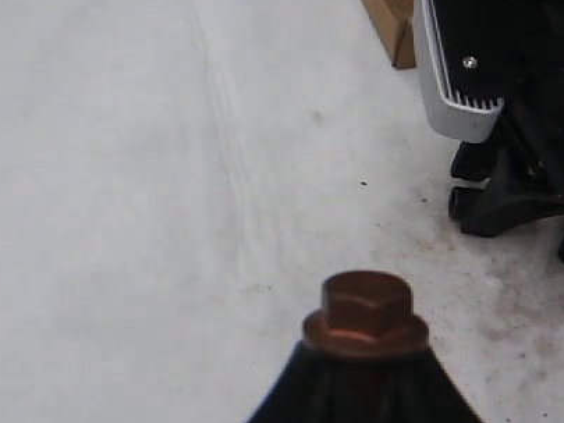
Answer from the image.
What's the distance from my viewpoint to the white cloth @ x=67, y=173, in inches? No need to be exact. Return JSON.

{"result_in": 15}

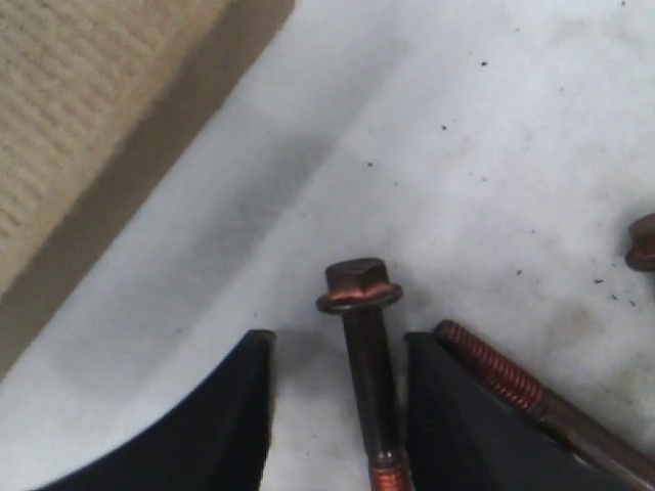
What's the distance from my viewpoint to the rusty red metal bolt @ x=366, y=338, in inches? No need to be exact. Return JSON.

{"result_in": 5}

